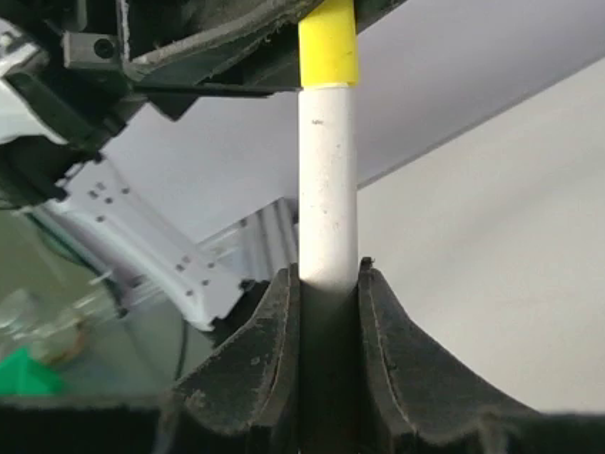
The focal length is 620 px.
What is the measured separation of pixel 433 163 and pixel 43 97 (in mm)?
623

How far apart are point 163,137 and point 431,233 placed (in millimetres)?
393

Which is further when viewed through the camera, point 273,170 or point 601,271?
point 273,170

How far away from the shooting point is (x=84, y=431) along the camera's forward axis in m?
0.03

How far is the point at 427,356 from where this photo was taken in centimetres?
9.0

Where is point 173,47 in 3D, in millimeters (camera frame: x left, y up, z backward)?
(34, 48, -164)

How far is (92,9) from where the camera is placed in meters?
0.19

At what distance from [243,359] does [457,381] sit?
3.0 centimetres

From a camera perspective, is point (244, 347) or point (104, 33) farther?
point (104, 33)

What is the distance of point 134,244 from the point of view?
1.882ft

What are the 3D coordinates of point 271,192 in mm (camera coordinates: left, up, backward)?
(46, 54, -954)

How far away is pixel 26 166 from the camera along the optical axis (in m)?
0.53

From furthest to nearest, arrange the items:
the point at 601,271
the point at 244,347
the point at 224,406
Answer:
the point at 601,271
the point at 244,347
the point at 224,406

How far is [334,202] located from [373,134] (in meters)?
0.80

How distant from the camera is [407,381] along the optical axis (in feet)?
0.26

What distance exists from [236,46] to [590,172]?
0.65 metres

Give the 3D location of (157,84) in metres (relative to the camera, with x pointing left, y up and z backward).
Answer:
(0.041, 0.041, -0.178)

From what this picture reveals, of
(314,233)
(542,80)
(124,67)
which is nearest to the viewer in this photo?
(314,233)

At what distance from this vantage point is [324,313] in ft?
0.41

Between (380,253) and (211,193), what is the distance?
0.968 ft

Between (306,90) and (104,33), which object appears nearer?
(306,90)

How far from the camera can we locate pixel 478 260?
2.292 feet

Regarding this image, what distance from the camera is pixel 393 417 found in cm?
6.6
